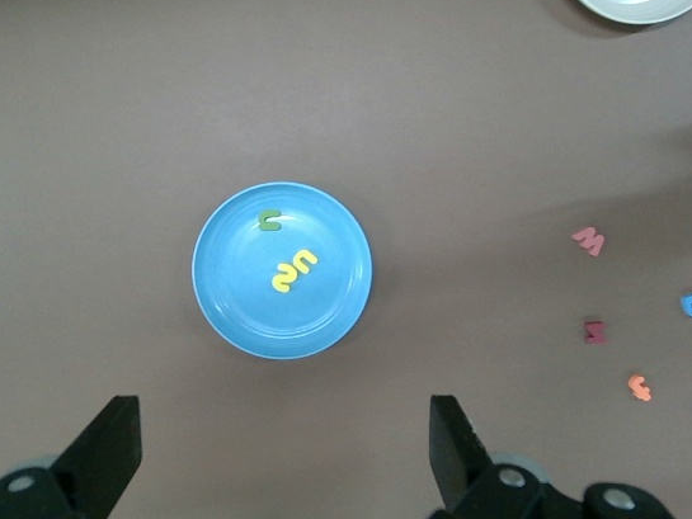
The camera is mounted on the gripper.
Question: find the forward offset of the blue plate at (269, 316) from the fingertips along the gripper's axis
(Unit: cm)
Answer: 39.0 centimetres

Question: How far is the blue plate at (269, 316) displaced sideways from the gripper fingers (cm)?
Answer: 4.5 centimetres to the left

